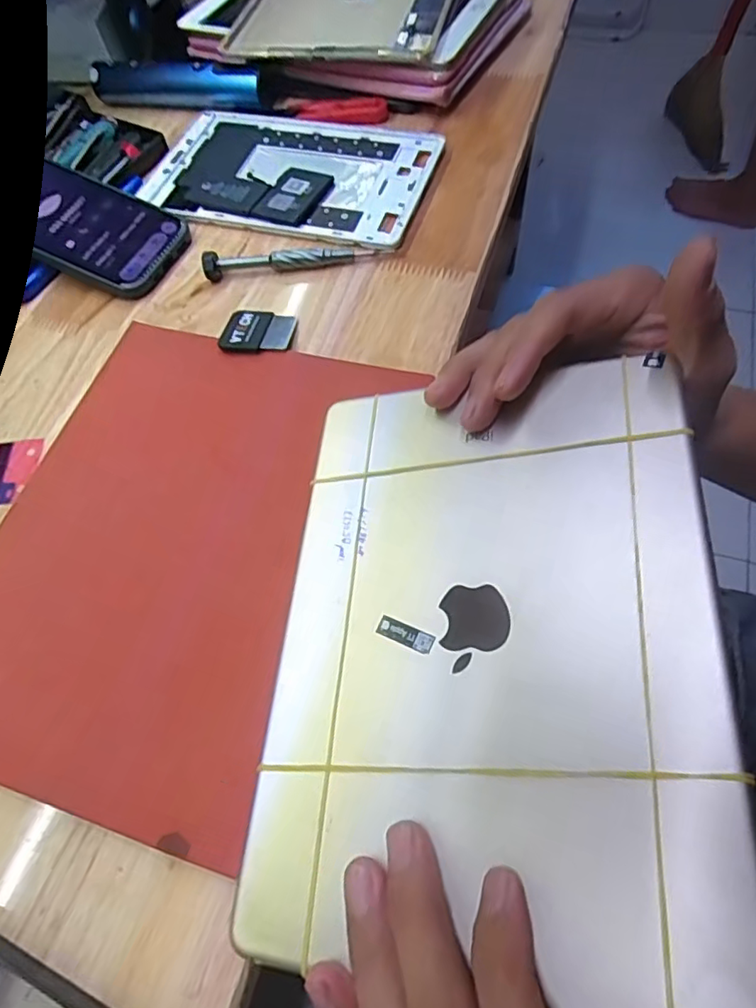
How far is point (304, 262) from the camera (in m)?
0.363
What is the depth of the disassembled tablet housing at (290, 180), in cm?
41.7
